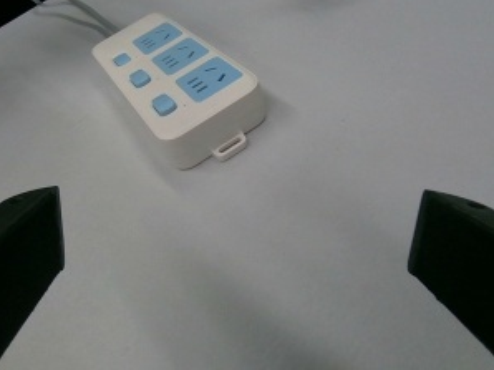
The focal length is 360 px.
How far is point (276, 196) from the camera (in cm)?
19.3
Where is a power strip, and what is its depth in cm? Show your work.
Position in the image: (193, 93)
Opposite edges: (140, 117), (227, 57)
Size in pixels = sqrt((227 - 140)^2 + (117 - 57)^2) = 106 px
True size: about 6.9 cm
Distance from the camera = focal length * true size / size in pixels = 360 * 6.9 / 106 = 23.4 cm
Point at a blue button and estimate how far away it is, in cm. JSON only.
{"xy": [163, 103], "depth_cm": 22.2}
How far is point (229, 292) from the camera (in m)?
0.167
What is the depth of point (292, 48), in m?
0.270
